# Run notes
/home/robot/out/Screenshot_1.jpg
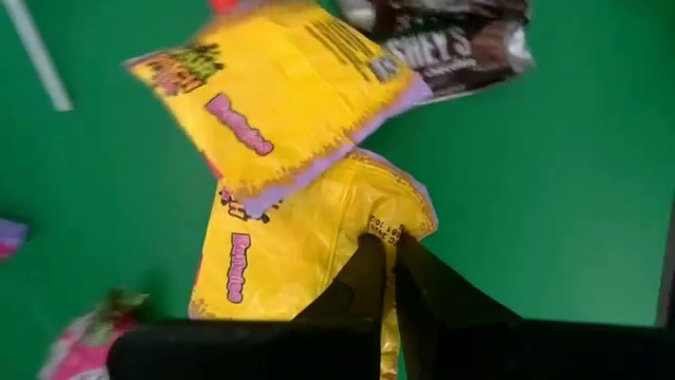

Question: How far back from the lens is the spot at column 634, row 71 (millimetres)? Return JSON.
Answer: {"answer_mm": 162}

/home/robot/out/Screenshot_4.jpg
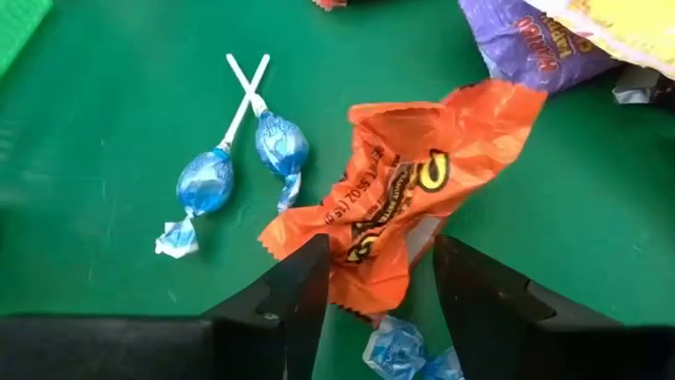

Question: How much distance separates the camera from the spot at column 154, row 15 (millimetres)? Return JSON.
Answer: {"answer_mm": 202}

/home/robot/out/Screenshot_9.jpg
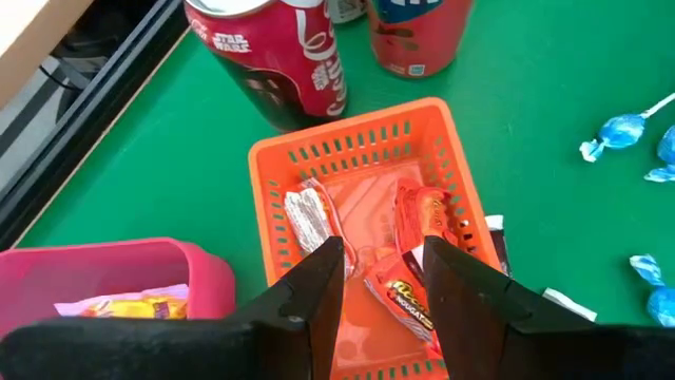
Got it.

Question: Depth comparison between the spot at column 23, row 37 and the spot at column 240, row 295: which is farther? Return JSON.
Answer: {"answer": "spot at column 23, row 37"}

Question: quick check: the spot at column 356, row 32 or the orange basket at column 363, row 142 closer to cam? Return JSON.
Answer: {"answer": "orange basket at column 363, row 142"}

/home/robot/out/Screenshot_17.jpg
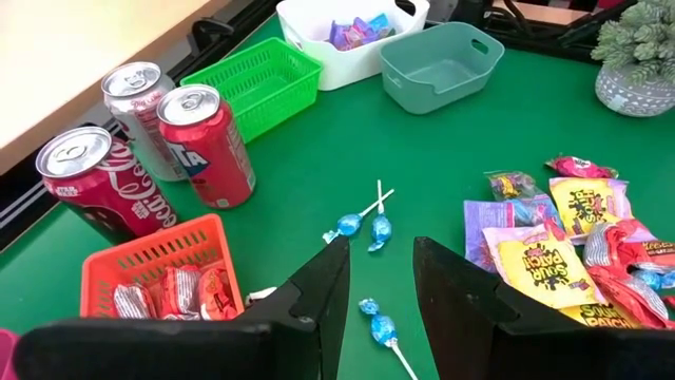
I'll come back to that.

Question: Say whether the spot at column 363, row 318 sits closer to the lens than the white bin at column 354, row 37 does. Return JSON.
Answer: {"answer": true}

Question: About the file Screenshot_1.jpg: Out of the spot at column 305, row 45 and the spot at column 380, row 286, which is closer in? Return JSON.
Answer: {"answer": "spot at column 380, row 286"}

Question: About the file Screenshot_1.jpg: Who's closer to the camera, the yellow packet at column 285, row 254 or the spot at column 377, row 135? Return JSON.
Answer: {"answer": "yellow packet at column 285, row 254"}

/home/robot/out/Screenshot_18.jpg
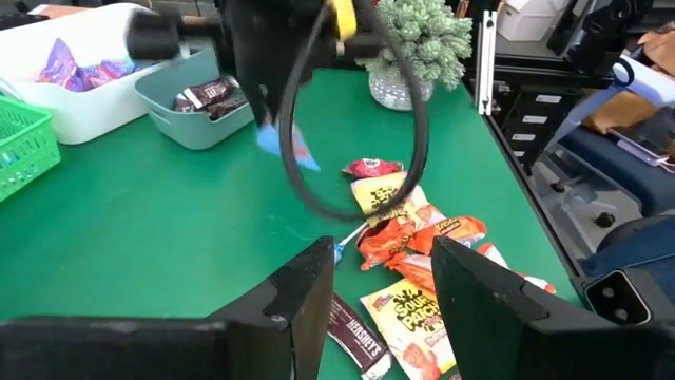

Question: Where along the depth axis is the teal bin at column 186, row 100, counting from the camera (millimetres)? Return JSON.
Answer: {"answer_mm": 426}

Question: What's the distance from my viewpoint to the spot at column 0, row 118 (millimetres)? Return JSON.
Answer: {"answer_mm": 354}

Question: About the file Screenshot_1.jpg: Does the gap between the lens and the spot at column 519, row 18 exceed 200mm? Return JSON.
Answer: {"answer": false}

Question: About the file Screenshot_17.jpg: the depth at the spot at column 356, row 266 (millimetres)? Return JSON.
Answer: {"answer_mm": 330}

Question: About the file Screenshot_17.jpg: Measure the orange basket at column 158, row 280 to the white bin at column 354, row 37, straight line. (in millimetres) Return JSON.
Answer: {"answer_mm": 398}

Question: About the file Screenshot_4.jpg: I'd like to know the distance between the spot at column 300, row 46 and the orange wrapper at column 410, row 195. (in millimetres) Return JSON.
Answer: {"answer_mm": 109}

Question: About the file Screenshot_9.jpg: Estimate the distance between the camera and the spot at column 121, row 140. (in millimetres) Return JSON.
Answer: {"answer_mm": 275}

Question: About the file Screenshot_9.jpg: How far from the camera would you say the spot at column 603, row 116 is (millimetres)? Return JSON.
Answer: {"answer_mm": 227}

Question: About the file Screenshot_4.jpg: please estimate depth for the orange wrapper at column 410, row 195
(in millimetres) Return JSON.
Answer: {"answer_mm": 89}

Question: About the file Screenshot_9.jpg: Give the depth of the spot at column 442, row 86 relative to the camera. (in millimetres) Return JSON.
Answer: {"answer_mm": 247}

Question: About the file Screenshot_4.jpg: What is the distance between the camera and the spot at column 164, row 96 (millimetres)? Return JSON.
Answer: {"answer_mm": 173}

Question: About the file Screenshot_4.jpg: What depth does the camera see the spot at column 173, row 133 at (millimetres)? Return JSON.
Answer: {"answer_mm": 162}

